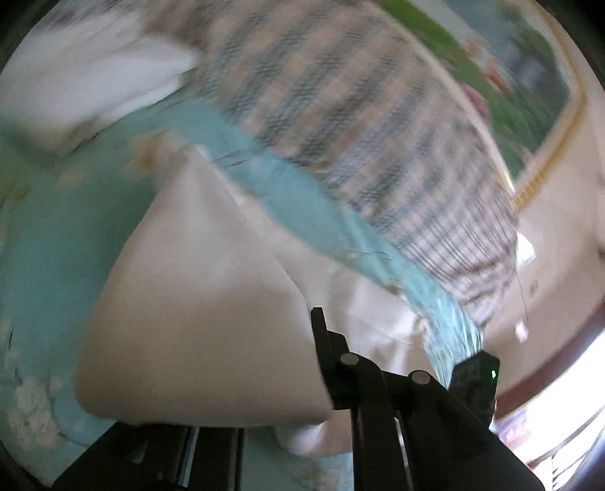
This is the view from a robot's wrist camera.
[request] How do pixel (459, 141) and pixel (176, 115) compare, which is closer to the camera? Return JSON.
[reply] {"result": "pixel (176, 115)"}
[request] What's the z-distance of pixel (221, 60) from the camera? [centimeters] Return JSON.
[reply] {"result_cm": 28.2}
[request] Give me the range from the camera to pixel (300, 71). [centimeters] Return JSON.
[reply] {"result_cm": 30.0}
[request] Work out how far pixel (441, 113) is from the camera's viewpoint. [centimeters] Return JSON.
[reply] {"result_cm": 33.0}
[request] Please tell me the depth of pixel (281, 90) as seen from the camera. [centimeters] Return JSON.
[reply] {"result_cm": 32.8}
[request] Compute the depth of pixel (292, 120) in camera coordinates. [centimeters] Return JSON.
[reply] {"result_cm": 37.3}
